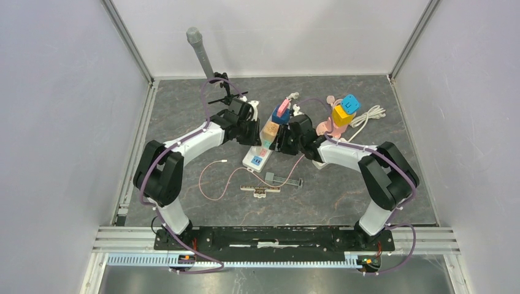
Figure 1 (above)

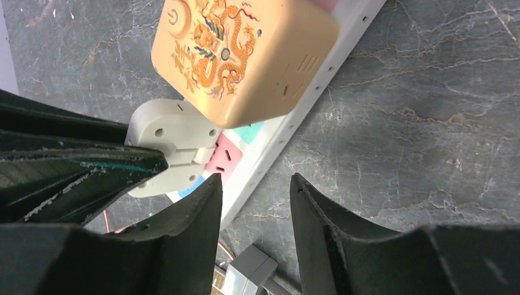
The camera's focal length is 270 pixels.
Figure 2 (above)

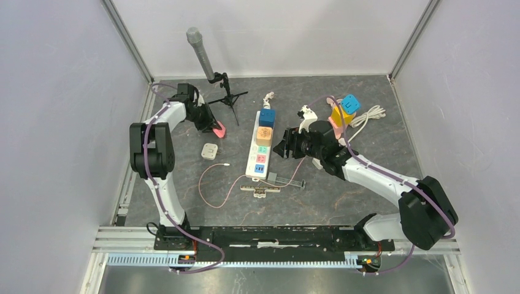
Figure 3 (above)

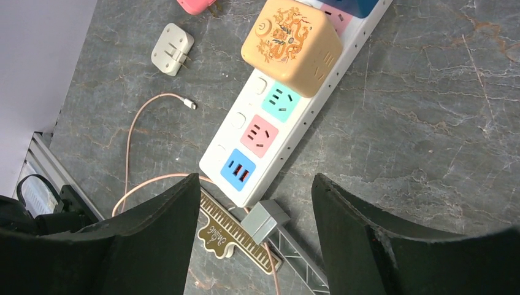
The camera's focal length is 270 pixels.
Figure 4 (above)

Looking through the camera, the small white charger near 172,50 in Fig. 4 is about 371 millimeters away.
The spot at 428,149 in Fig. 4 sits 219 millimeters from the camera.
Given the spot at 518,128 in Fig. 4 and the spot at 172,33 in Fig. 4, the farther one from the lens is the spot at 172,33 in Fig. 4.
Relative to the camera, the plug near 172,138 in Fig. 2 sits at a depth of 152 millimeters.
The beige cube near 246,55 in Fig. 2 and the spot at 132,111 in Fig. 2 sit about 237 millimeters from each other.
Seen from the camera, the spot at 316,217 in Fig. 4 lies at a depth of 135 millimeters.
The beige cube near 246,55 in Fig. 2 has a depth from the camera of 94 millimeters.
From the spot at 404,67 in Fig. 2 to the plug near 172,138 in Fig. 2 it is 135 millimeters.
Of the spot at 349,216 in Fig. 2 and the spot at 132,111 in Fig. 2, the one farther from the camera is the spot at 132,111 in Fig. 2.
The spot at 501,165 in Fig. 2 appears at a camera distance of 129 millimeters.
